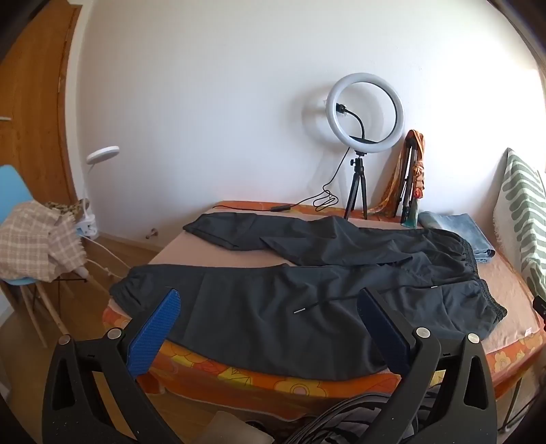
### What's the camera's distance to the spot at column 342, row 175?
699 mm.

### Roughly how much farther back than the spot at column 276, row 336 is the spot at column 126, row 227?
861 mm.

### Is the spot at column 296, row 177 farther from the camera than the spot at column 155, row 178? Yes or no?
No.

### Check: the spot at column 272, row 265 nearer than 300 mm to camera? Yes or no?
No.

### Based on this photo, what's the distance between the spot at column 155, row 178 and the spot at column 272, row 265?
789 mm.

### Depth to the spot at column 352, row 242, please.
526 mm.

